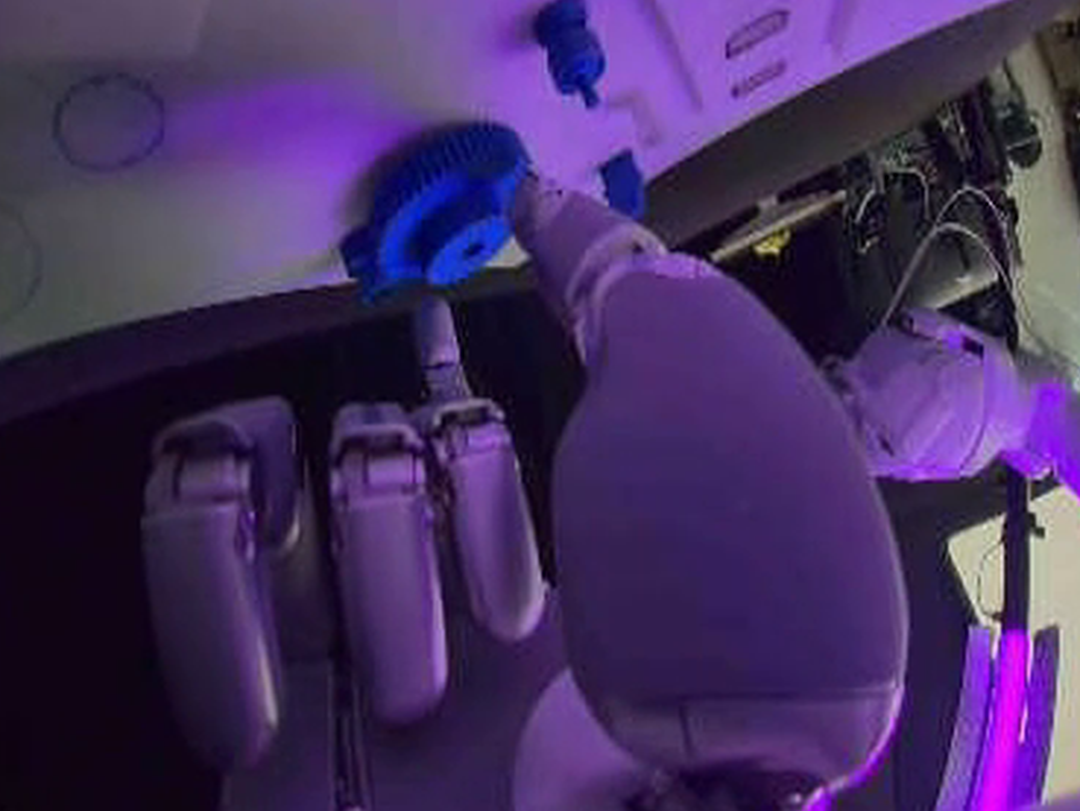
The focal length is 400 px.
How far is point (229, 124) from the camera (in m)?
0.06
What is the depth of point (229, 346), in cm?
18.5
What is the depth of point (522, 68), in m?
0.10
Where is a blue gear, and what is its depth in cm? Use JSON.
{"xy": [443, 212], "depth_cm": 11.9}
